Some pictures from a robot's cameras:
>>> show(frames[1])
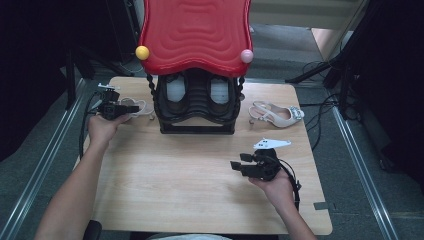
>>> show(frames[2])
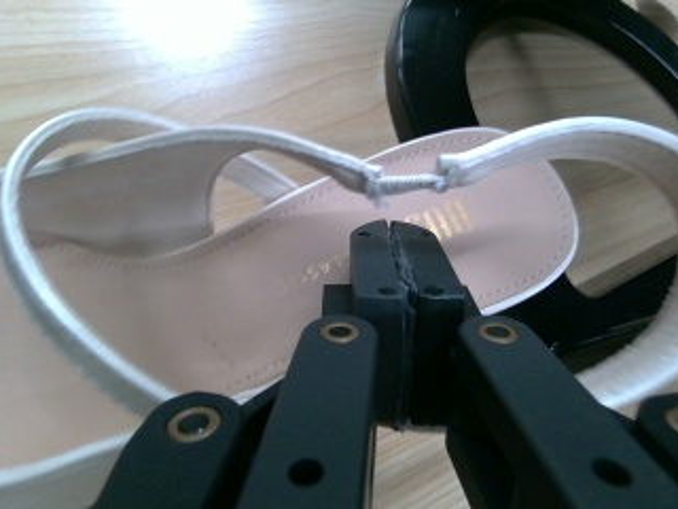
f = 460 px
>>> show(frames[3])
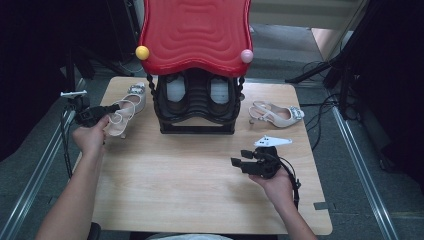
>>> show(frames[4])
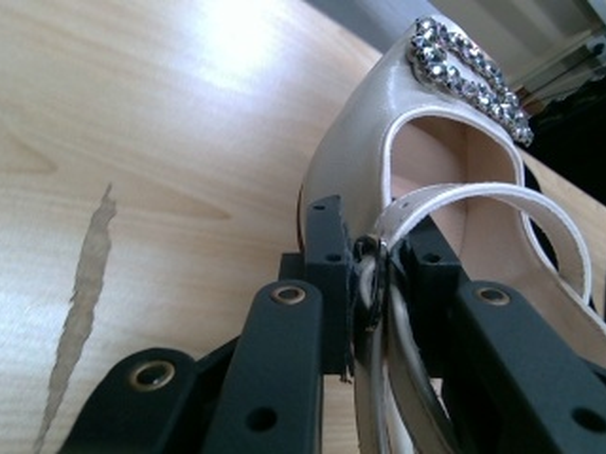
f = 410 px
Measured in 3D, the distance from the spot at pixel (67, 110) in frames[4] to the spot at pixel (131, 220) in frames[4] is 2.0in.
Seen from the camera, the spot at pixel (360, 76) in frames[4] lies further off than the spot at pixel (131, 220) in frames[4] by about 5.7in.
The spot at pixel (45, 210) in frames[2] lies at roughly 5.2in from the camera.
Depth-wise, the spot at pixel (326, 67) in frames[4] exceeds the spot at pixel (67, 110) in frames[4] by 4.8in.
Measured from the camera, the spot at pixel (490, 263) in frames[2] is 5.4in away.
